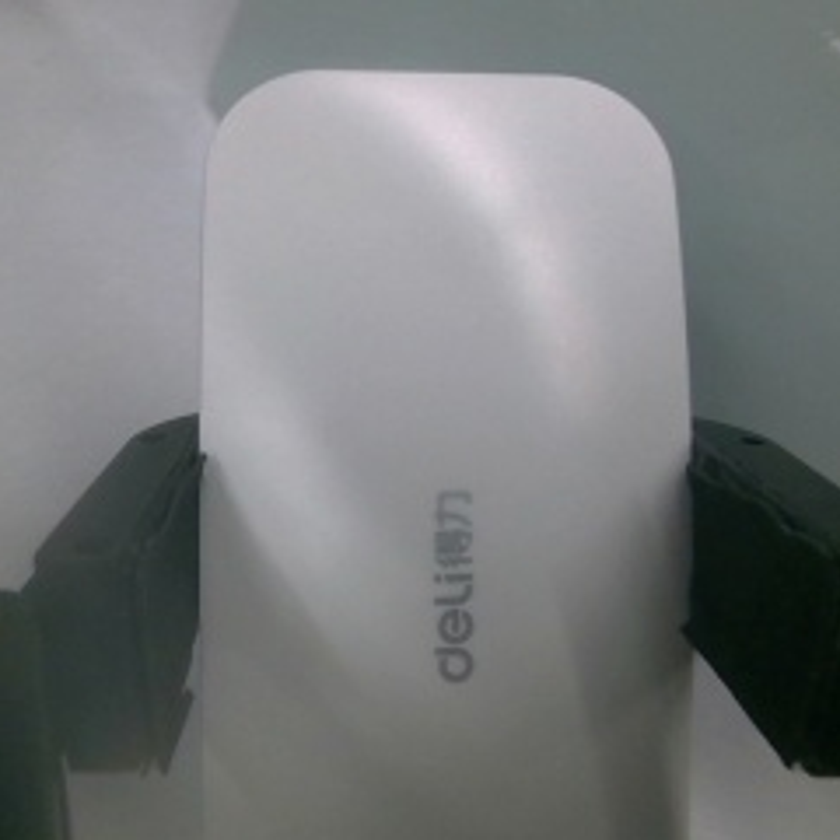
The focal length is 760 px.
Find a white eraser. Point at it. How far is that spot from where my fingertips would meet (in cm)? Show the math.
Where the fingertips would meet: at (433, 463), depth ≈ 11.2 cm
White eraser: at (442, 421), depth ≈ 7.8 cm
Forward = object depth − fingertip depth = 7.8 − 11.2 = -3.4 cm
Right of the fingertips ≈ -0.2 cm
Down from the fingertips ≈ -0.6 cm
Total distance = √(forward² + right² + down²) = √((-3.4)² + (-0.2)² + (-0.6)²) = 3.5 cm
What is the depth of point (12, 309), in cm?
19.6
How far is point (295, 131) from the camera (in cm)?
8.3
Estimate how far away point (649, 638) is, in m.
0.078
